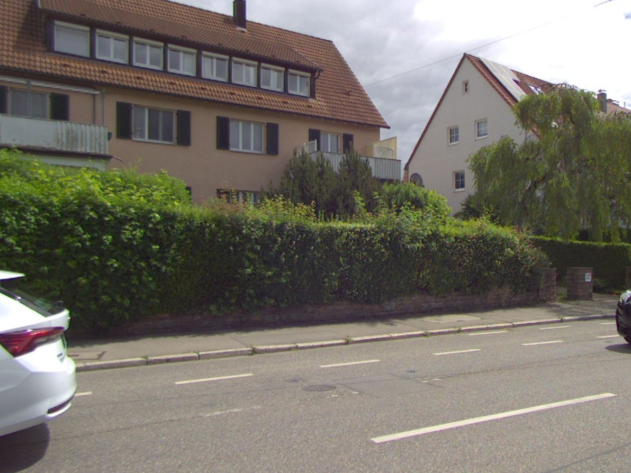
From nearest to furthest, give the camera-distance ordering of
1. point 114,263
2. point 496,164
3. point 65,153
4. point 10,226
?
point 10,226
point 114,263
point 65,153
point 496,164

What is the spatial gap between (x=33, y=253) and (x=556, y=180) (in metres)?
13.5

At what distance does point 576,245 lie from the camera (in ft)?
67.1

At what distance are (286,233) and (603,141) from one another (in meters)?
10.3

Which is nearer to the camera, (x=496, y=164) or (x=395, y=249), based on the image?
(x=395, y=249)

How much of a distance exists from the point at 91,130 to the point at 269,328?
412 inches

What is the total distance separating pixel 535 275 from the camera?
14.8 metres

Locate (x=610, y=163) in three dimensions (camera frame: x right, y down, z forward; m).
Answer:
(10.90, -2.60, 18.47)

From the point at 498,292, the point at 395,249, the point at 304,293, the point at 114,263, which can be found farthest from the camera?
the point at 498,292

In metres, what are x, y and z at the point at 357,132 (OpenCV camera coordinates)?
(2.02, -4.78, 24.89)

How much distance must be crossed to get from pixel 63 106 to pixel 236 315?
486 inches

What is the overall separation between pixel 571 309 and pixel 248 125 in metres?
14.7

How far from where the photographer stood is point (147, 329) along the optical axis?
389 inches

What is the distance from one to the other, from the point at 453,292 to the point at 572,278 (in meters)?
5.23

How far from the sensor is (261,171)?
22402 millimetres

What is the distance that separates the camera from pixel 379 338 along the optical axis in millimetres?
9767

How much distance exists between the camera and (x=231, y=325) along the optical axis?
1039 centimetres

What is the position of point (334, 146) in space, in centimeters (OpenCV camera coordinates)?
(92, -410, 2467)

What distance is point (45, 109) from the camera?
61.4 ft

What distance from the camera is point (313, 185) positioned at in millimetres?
16250

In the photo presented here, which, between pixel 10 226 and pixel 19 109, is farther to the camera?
pixel 19 109

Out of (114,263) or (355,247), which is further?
(355,247)

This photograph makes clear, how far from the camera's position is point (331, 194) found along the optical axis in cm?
1635
